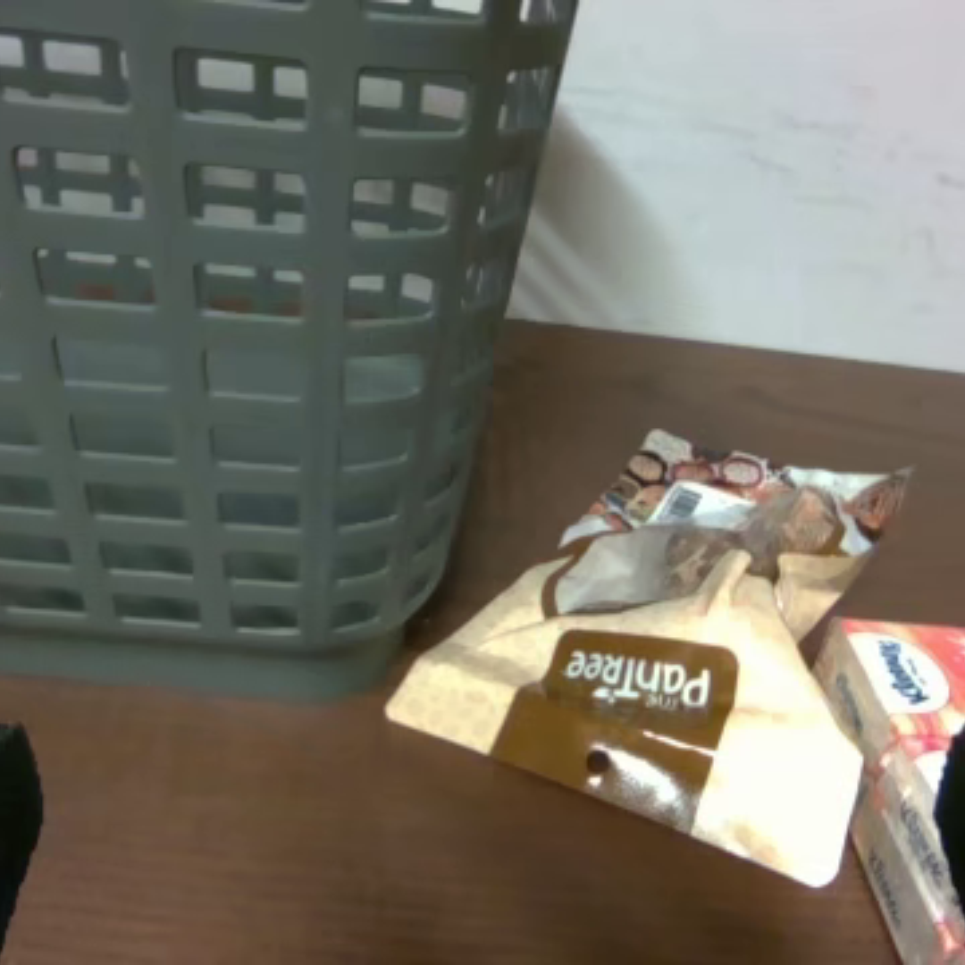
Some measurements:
Prompt: I need to center on the brown-and-cream PanTree packet at (620, 679). Shift left or right?
Response: Right.

Prompt: What's the approach-axis offset to the brown-and-cream PanTree packet at (620, 679) from the fingertips? I need it in centimeters.
Response: 17.5 cm.

